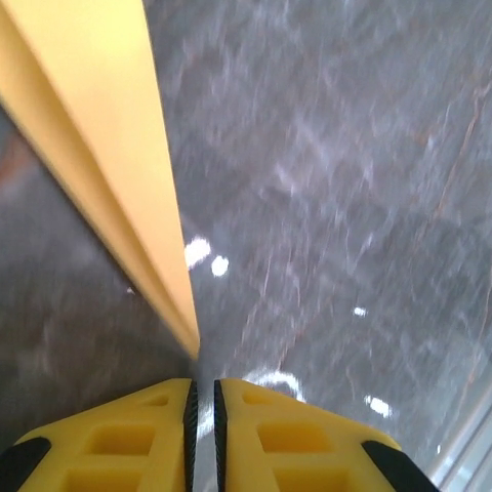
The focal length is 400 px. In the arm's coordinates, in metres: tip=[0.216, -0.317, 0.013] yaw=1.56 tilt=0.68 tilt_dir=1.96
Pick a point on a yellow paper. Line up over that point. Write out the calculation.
Yellow paper: at (67, 66)
Where the gripper would land: (198, 390)
Error right in the picture ≈ -0.026 m
Error up in the picture ≈ 0.069 m
Picture right, in the arm's axes = (cos(yaw), sin(yaw)) = (cos(1.56), sin(1.56)) = (0.011, 1.000)
Picture up, in the arm's axes = (-sin(yaw), cos(yaw)) = (-1.000, 0.011)
Move = error right × picture right + error up × picture up = -0.026 × (0.011, 1.000) + 0.069 × (-1.000, 0.011) = (-0.069, -0.025) m
Goal = tip + move = (0.216, -0.317) + (-0.069, -0.025) = (0.147, -0.342) m
Length of the move = √((-0.069)² + (-0.025)²) = 0.073 m
Lined up already (within 0.02 m)? 0.073 ≥ 0.02, so no
